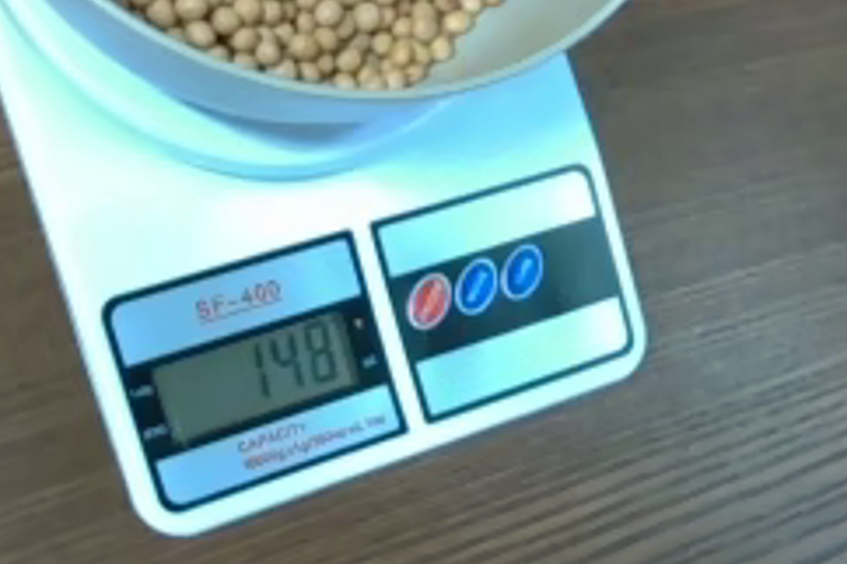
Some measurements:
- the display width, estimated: 21 mm.
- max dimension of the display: 50 mm.
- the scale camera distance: 298 mm.
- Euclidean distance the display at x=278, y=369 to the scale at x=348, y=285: 29 mm.
